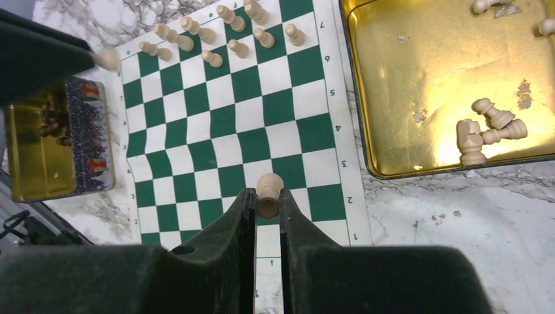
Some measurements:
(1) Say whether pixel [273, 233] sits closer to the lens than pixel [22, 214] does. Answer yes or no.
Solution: yes
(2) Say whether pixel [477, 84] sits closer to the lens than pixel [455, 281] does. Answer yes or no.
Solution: no
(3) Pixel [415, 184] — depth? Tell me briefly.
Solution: Close to 10.4 inches.
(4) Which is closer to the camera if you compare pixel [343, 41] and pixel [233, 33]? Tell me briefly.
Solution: Closer: pixel [343, 41]
